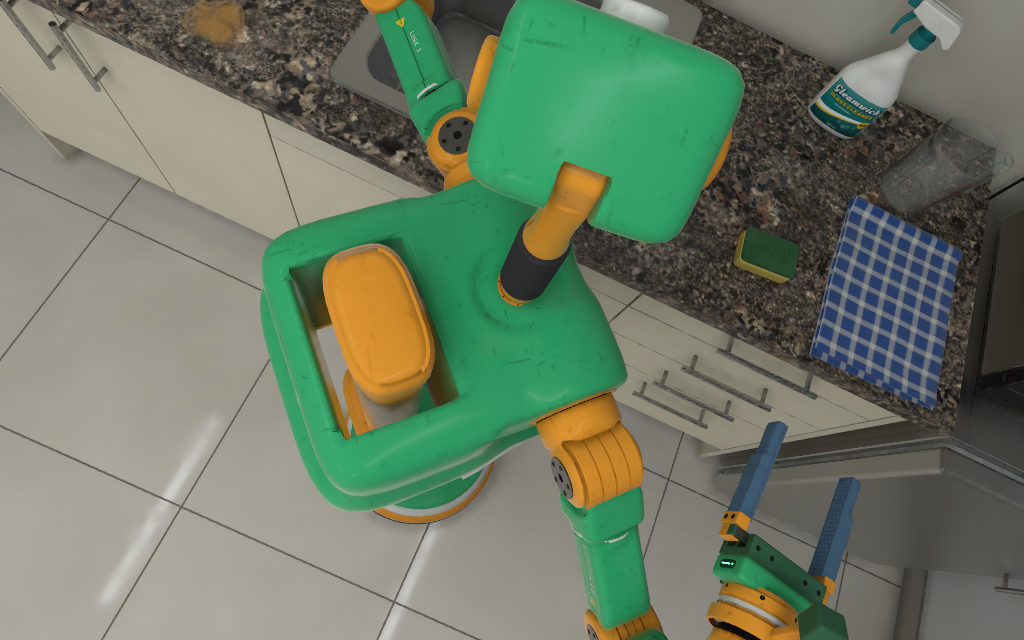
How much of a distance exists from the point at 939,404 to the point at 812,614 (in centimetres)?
77.4

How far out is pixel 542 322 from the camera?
57.3cm

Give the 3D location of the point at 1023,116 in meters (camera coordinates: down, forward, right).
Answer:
(-0.382, 1.148, 0.960)

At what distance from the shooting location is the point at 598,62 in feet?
1.129

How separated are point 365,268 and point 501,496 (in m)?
1.329

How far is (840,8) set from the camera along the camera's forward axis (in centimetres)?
110.8

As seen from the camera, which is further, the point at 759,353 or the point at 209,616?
the point at 209,616

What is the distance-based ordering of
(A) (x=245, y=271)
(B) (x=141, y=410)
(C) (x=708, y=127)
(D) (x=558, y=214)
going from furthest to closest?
1. (A) (x=245, y=271)
2. (B) (x=141, y=410)
3. (D) (x=558, y=214)
4. (C) (x=708, y=127)

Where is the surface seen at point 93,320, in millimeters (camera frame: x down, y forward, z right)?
(1, 1669, -1142)

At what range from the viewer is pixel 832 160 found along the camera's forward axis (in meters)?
1.140

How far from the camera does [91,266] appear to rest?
1.710 metres

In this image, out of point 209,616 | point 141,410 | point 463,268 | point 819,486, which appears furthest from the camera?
point 141,410

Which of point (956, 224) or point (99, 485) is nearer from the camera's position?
point (956, 224)

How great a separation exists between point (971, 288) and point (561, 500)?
3.119ft

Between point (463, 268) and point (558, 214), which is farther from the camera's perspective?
point (463, 268)

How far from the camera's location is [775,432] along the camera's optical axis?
1.839 ft

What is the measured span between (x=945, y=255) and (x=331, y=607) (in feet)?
5.186

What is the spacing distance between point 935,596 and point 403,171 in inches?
74.42

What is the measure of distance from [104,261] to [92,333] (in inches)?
8.30

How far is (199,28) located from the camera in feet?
3.219

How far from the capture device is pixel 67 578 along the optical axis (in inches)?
58.38

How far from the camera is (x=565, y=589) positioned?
1.683 m

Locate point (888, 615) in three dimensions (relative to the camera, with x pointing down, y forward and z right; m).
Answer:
(0.883, 1.827, 1.125)
